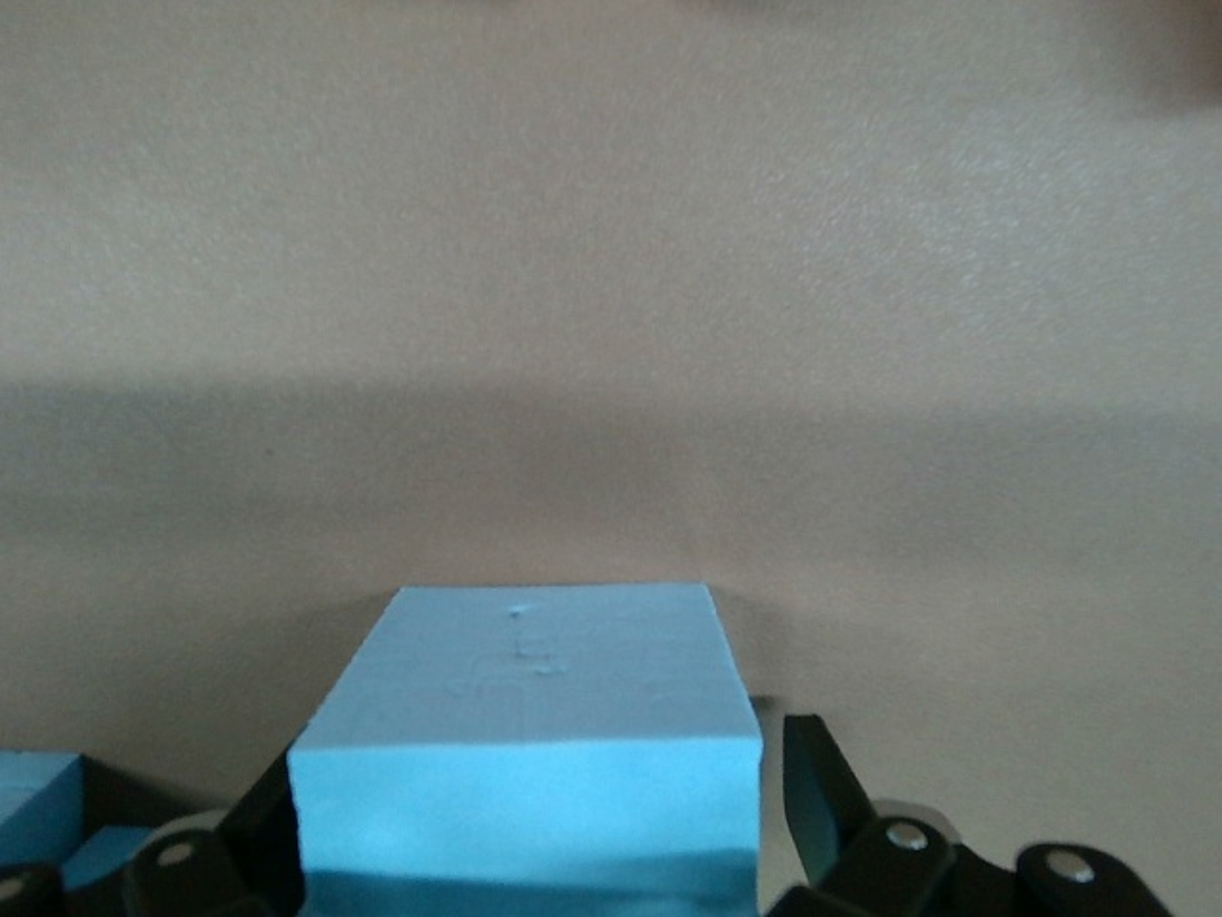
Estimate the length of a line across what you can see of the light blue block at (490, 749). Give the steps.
Physical size ≈ 5.8 cm
Edges: (291, 749), (760, 749)
Size in pixels = 760 - 291 = 469 px
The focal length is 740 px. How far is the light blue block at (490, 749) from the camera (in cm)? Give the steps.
Distance = focal length × physical size / size in pixels = 740 × 5.8 / 469 = 9.2 cm
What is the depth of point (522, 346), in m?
0.139
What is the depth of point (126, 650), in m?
0.148
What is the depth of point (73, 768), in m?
0.150
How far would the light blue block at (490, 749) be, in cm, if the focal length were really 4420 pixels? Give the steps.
Distance = focal length × physical size / size in pixels = 4420 × 5.8 / 469 = 54.7 cm
